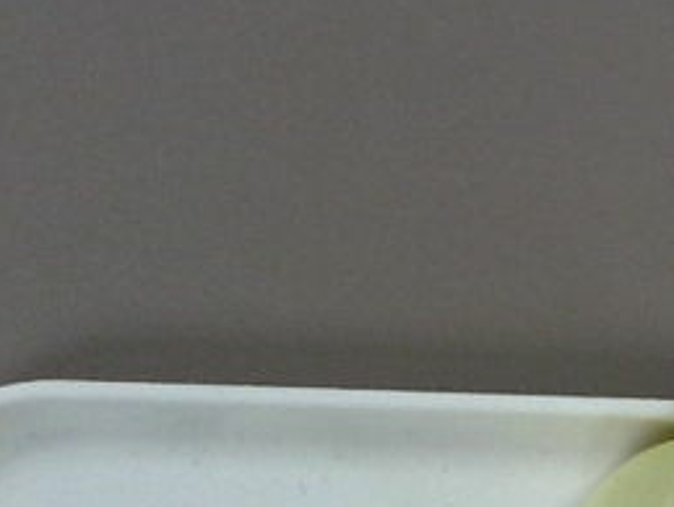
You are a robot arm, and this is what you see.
[request] What's the camera depth reading for pixel <654, 136> (mm)?
[reply] 219 millimetres.
[request] What's the camera depth reading for pixel <467, 14> (mm)?
[reply] 221 millimetres.
[request] What's the camera depth reading for pixel <558, 412> (mm)?
[reply] 209 millimetres.
[request] What's the camera depth reading for pixel <563, 188> (mm)?
[reply] 219 millimetres.
[request] What's the camera depth reading for pixel <576, 48> (mm)?
[reply] 220 millimetres.
[request] What's the camera depth reading for pixel <571, 211> (mm)?
[reply] 219 millimetres.
